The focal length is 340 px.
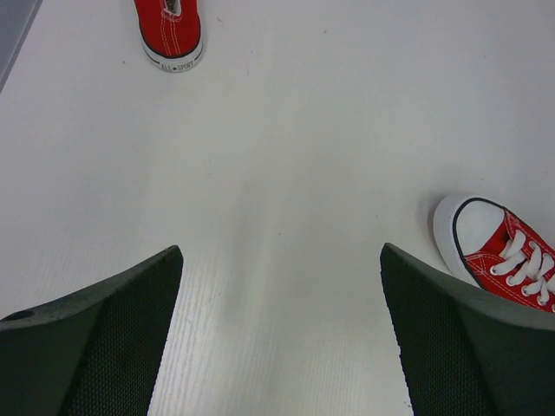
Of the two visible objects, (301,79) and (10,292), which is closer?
(10,292)

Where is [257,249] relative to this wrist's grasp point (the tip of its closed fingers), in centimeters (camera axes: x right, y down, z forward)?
(-2.3, 2.1, 19.1)

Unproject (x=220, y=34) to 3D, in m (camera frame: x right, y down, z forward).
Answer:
(-0.072, -0.205, 0.395)

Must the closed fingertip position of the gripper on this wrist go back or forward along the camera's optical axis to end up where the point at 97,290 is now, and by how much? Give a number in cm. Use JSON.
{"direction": "back", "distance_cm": 5.5}

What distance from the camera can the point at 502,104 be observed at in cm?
42.1

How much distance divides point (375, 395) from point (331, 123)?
0.930ft

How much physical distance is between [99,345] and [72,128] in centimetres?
33.4

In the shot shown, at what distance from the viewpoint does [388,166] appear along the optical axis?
37.9 centimetres

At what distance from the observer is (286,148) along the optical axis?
1.212 ft

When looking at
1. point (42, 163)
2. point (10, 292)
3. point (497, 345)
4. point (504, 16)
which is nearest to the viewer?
point (497, 345)

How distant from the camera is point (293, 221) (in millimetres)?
351

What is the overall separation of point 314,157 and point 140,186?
183 millimetres

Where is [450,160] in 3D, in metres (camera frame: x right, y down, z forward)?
(0.195, -0.057, 0.392)

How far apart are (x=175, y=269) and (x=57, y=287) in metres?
0.239

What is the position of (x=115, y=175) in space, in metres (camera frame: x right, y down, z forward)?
(-0.167, -0.034, 0.340)

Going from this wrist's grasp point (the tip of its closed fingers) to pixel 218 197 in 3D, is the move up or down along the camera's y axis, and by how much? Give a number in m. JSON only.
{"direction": "up", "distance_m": 0.031}

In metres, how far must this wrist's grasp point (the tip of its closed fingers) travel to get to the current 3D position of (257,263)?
0.192

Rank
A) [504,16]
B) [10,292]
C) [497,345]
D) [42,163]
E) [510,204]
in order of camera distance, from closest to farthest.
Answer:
[497,345] → [10,292] → [42,163] → [510,204] → [504,16]

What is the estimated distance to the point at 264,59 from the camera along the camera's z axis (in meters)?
0.393

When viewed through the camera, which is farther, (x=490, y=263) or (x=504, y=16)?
(x=504, y=16)

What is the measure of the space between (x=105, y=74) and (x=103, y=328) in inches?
14.25

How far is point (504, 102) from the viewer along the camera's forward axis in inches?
16.63

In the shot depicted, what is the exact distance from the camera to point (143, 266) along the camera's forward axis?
115mm

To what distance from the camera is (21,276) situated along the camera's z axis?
1.009ft

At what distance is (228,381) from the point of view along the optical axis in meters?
0.308

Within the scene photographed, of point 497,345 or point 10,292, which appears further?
point 10,292

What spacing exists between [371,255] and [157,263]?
10.67 inches
